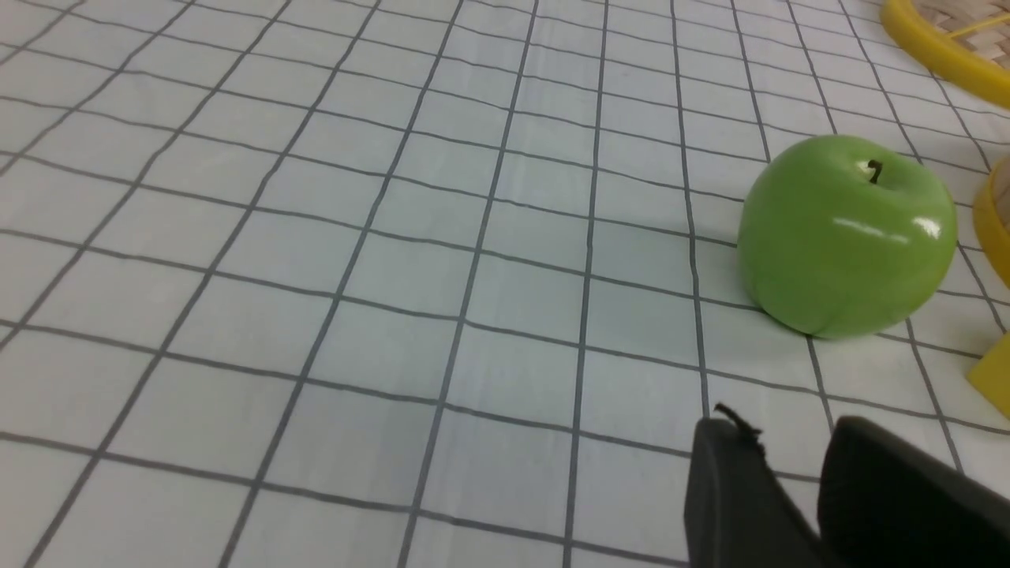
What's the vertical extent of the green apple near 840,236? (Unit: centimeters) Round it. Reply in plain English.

I'd say 7cm.

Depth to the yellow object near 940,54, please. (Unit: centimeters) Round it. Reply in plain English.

I'd estimate 51cm.

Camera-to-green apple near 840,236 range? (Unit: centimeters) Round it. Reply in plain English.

Roughly 26cm.

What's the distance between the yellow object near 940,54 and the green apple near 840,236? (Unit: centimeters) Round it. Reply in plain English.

approx 34cm

